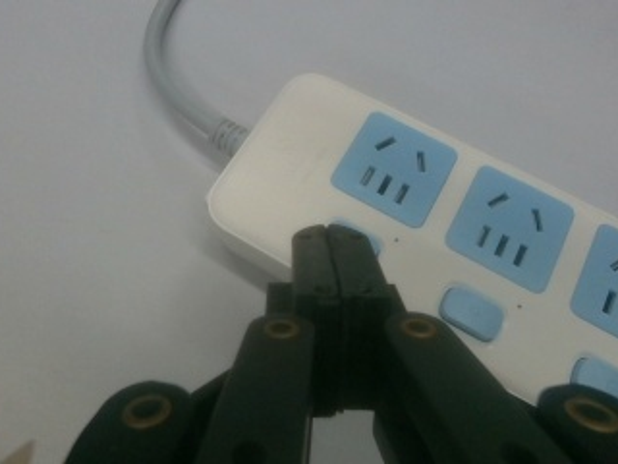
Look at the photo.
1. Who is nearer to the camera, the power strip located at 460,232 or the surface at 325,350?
The surface at 325,350 is closer to the camera.
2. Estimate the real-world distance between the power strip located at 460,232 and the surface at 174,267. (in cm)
It comes to 10.5cm.
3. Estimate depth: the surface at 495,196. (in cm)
About 14.4cm.
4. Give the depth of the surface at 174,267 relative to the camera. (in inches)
Approximately 6.3in.
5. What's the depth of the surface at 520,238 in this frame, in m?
Maybe 0.139m.
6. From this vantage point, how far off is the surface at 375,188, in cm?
About 14.3cm.
